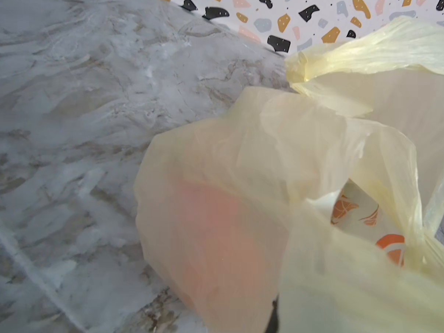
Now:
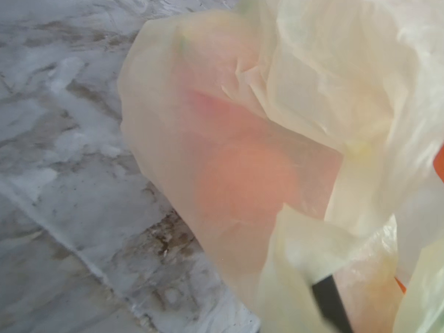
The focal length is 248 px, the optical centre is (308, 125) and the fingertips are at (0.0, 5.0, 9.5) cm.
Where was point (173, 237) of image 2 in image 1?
[162, 314]
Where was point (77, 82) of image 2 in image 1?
[98, 188]
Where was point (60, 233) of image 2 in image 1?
[74, 315]
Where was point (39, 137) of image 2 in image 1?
[66, 235]
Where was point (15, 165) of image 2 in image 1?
[46, 258]
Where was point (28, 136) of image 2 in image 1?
[58, 234]
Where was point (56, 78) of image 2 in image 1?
[83, 186]
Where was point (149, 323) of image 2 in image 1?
out of view
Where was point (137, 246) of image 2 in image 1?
[133, 324]
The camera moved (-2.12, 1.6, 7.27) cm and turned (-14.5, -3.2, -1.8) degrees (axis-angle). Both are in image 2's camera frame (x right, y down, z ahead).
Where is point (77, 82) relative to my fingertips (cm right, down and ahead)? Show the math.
Match in image 1: (98, 188)
Lens distortion: small
Without the rotation = (98, 188) rotated by (14.5, 3.2, 1.8) degrees = (125, 117)
Disparity in x = 125 - 77 = 48 px
Pixels from centre = 125 - 308 = -183 px
Depth = (focal length · move right - pixels from centre · move ahead) / disparity = (248 · (-2.12) - (-183) · 7.27) / 48 = (-525.76 - (-1330.41)) / 48 = 804.65 / 48 = 16.8 cm
Right of the camera = (x - centre x) · depth / focal length = (77 - 308) · 16.8 / 248 = -15.6 cm
Down from the camera = (y - centre y) · depth / focal length = (82 - 125) · 16.8 / 248 = -2.9 cm
Offset = (right, down, depth) - fingertips = (-15.6, -2.9, 16.8) - (0.0, 5.0, 9.5) = (-15.6, -7.9, 7.3) cm
Between the fingers? no
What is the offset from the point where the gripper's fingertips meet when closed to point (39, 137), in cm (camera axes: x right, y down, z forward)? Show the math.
Match in image 1: (66, 235)
Lens distortion: small
Without the rotation = (66, 235) rotated by (14.5, 3.2, 1.8) degrees = (105, 156)
Disparity in x = 105 - 39 = 66 px
Pixels from centre = 105 - 308 = -203 px
Depth = (focal length · move right - pixels from centre · move ahead) / disparity = (248 · (-2.12) - (-203) · 7.27) / 66 = (-525.76 - (-1475.81)) / 66 = 950.05 / 66 = 14.4 cm
Right of the camera = (x - centre x) · depth / focal length = (39 - 308) · 14.4 / 248 = -15.6 cm
Down from the camera = (y - centre y) · depth / focal length = (137 - 125) · 14.4 / 248 = 0.7 cm
Offset = (right, down, depth) - fingertips = (-15.6, 0.7, 14.4) - (0.0, 5.0, 9.5) = (-15.6, -4.3, 4.9) cm
Between the fingers? no
